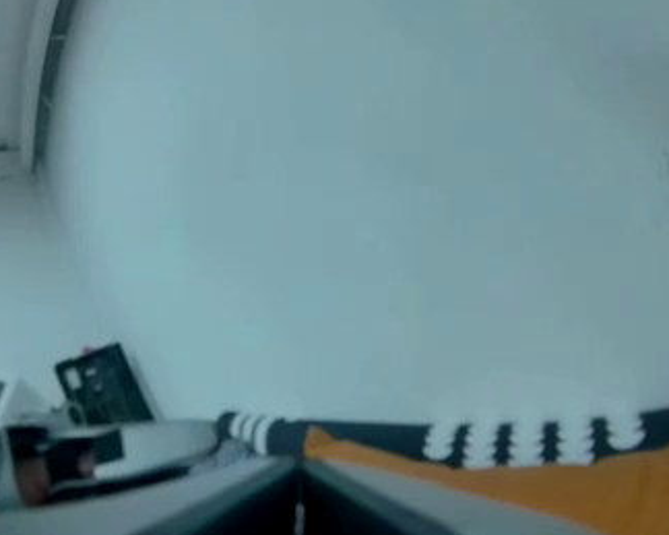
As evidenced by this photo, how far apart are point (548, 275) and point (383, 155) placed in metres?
0.275

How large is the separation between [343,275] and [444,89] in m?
0.320

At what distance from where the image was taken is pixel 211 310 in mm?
813

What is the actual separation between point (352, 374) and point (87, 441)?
0.485 metres

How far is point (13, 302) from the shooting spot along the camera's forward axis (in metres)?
1.536

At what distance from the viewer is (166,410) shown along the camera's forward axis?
129.2cm

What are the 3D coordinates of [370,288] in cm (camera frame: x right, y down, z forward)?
(6.0, 3.3, 51.0)

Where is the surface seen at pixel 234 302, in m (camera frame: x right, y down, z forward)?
(-0.250, 0.085, 0.741)

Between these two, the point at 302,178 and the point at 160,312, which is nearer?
the point at 302,178

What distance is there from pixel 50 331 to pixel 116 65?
6.328 ft

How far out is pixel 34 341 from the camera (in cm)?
156.8

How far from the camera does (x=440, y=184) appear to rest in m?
0.413

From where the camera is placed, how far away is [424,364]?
476 mm

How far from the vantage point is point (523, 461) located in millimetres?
339

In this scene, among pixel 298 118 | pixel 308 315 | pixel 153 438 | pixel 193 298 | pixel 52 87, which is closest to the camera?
pixel 153 438

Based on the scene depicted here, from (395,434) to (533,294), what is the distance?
0.320m

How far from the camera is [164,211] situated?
853mm

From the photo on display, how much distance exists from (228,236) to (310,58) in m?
0.414

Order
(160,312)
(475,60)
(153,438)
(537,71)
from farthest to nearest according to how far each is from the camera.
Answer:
(160,312)
(475,60)
(537,71)
(153,438)

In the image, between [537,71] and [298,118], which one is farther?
[298,118]

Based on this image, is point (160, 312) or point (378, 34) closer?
point (378, 34)

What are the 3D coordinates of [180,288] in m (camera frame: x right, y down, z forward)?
(-0.481, 0.057, 0.895)

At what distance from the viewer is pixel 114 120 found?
3.154 feet
